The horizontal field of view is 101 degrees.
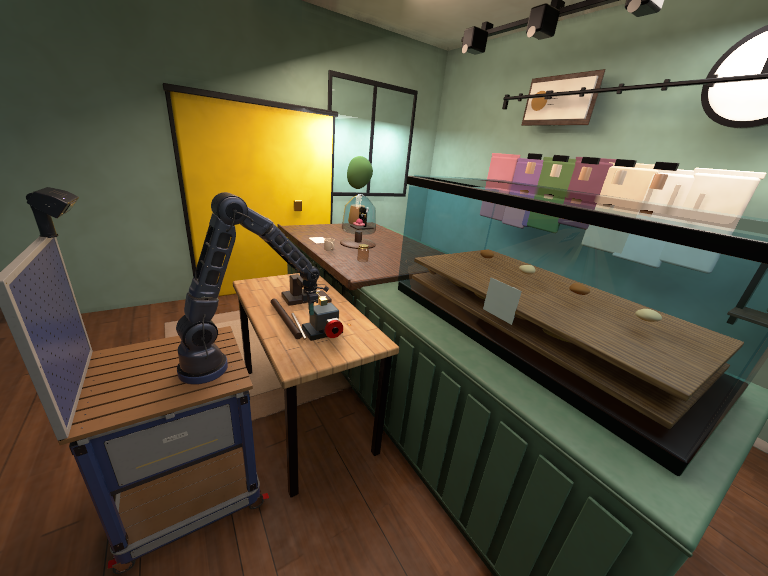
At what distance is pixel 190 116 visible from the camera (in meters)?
3.109

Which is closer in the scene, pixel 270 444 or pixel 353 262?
pixel 270 444

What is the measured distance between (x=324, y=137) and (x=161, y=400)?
346.1 centimetres

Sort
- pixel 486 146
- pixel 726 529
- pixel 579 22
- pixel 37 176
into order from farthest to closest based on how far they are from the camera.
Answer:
pixel 486 146 > pixel 579 22 > pixel 37 176 > pixel 726 529

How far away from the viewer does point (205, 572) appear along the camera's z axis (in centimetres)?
144.8

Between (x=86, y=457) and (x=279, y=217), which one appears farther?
(x=279, y=217)

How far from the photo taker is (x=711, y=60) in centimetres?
236.6

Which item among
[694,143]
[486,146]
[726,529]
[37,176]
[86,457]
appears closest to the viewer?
[86,457]

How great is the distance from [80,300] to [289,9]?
3682 millimetres

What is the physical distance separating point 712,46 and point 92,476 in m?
4.464

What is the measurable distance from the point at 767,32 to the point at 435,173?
3362 mm

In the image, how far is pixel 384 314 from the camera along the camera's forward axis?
199.7cm

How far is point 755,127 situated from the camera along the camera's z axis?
88.09 inches

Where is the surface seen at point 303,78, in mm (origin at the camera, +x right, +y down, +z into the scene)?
(-907, -2361, 3580)

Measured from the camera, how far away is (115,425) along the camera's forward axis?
1.145 meters

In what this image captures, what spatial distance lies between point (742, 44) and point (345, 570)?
392.7 cm

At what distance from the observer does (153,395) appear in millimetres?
1287

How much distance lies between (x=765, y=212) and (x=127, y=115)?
522.2 cm

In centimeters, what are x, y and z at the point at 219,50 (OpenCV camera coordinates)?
(-160.6, -231.9, 310.1)

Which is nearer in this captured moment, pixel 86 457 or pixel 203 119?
pixel 86 457

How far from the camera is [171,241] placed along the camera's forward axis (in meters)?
3.488

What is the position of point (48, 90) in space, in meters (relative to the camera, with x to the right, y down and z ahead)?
(-2.765, -1.628, 2.618)

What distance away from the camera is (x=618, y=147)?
9.588 feet
